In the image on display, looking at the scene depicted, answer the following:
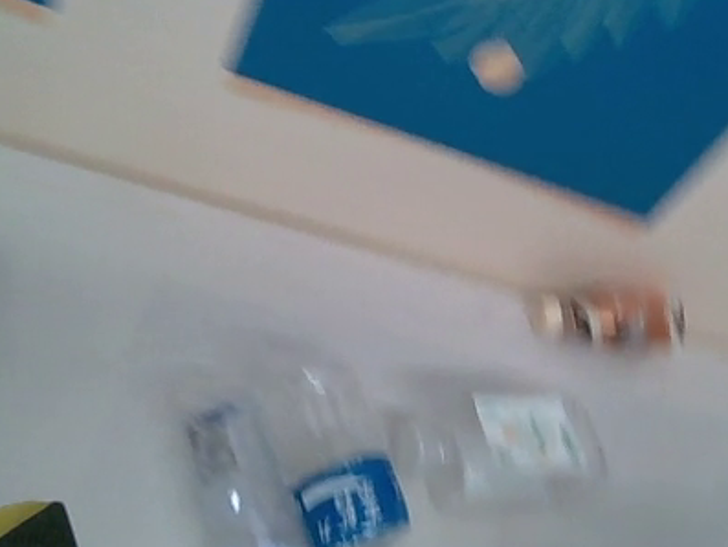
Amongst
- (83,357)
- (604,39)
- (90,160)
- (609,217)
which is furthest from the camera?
(609,217)

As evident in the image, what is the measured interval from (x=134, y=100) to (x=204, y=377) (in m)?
0.22

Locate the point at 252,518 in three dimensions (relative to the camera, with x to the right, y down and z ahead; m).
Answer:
(-0.063, 0.140, 0.419)

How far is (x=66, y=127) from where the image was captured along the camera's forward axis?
22.99 inches

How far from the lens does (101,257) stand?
552 millimetres

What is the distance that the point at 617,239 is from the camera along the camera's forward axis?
0.69 metres

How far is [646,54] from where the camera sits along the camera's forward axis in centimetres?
54.9

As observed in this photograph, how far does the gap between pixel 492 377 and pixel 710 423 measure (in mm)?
270

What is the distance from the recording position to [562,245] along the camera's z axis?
27.43 inches

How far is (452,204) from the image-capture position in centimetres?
65.4

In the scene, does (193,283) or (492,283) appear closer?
(193,283)

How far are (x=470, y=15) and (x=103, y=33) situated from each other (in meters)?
0.27

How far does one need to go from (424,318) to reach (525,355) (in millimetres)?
108

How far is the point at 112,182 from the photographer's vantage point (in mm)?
606

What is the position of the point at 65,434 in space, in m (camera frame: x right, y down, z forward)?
(-0.181, 0.098, 0.453)

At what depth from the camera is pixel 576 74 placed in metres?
0.56

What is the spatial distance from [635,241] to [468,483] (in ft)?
1.10

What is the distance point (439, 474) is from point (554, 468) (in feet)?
0.28

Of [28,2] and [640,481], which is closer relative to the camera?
[28,2]

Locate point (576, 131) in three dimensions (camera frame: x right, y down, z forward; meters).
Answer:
(0.181, -0.121, 0.601)

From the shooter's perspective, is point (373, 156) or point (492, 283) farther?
point (492, 283)

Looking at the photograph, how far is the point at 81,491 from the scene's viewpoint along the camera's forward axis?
1.427 feet

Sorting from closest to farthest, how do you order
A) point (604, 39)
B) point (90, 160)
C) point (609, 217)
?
point (604, 39)
point (90, 160)
point (609, 217)
